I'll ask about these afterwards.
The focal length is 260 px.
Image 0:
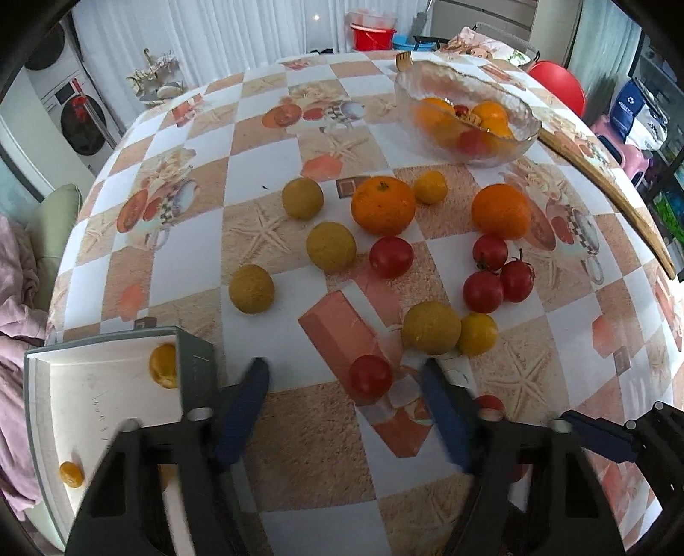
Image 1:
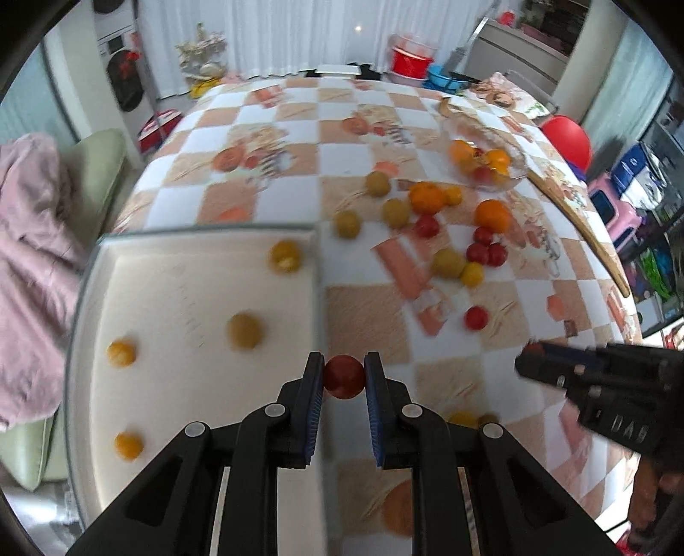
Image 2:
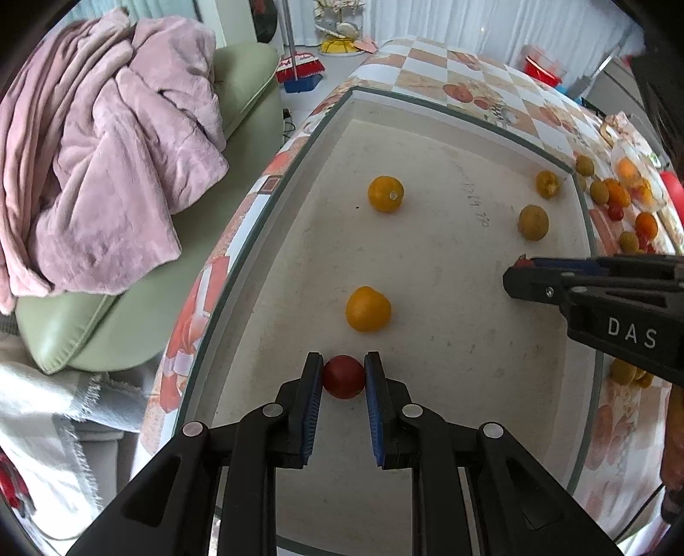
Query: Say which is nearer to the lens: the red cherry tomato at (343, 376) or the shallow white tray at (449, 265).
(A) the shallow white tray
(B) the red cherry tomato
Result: B
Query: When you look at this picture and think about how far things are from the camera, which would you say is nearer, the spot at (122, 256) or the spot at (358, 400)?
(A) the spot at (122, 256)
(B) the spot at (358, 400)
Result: B
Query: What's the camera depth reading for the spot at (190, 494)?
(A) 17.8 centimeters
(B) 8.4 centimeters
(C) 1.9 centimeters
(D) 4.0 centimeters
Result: D
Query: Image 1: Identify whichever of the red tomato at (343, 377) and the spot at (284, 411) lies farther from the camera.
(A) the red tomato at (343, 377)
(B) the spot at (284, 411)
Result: A
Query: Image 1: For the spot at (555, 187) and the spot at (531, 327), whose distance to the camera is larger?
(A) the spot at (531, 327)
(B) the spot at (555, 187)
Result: B
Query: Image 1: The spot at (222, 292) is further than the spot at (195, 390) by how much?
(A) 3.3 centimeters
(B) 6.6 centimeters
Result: A
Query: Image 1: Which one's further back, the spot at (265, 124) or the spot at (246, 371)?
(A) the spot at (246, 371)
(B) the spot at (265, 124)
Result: B
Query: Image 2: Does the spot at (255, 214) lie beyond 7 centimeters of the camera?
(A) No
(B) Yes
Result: B
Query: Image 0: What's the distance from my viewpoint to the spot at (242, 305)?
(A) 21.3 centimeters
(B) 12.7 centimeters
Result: B
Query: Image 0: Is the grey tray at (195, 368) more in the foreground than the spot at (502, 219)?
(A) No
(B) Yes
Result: B
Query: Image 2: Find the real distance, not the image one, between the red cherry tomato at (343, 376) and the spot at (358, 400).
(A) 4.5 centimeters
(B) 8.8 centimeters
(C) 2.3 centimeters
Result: C
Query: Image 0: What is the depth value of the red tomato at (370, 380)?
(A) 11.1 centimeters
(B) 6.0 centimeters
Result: A
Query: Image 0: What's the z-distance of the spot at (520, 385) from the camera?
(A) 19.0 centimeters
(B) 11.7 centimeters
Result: B
